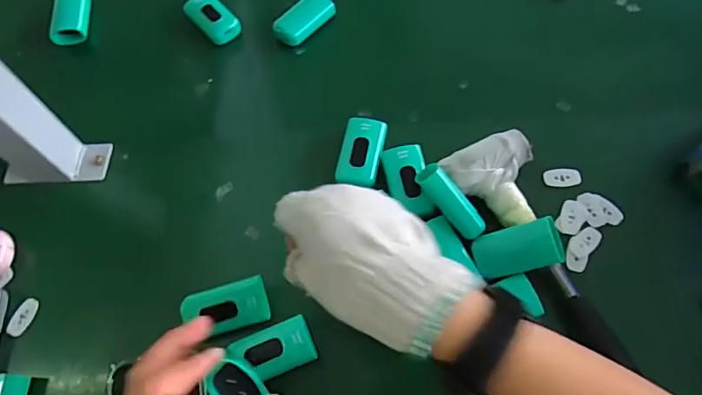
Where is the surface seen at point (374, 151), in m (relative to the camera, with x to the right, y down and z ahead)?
(0.022, -0.041, 0.445)

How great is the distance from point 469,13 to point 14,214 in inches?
19.47

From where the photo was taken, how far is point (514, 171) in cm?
41.4

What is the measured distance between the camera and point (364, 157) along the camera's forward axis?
1.439 ft

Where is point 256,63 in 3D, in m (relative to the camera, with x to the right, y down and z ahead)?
(-0.196, -0.279, 1.027)

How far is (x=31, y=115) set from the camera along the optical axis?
419 mm

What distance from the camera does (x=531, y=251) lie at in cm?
38.0

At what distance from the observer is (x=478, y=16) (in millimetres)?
541

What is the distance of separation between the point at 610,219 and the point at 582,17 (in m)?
0.243

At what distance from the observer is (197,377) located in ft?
0.883

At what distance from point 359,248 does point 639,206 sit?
0.949 feet

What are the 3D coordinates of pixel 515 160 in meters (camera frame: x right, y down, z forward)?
(0.139, -0.031, 0.417)

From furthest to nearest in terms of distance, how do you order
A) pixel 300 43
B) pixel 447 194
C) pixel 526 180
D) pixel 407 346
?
pixel 300 43
pixel 526 180
pixel 447 194
pixel 407 346

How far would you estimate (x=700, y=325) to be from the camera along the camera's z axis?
1.278 ft

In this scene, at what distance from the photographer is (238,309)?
39.0cm

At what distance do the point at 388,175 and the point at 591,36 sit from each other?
278 millimetres

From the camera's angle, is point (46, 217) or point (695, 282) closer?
point (695, 282)

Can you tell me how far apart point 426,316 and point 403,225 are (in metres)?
0.067

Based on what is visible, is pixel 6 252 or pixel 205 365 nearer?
pixel 205 365

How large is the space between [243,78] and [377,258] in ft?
2.679

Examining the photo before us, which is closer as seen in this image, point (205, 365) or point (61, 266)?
point (205, 365)

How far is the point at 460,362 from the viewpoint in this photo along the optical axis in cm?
26.0

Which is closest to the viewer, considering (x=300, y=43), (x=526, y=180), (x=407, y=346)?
(x=407, y=346)
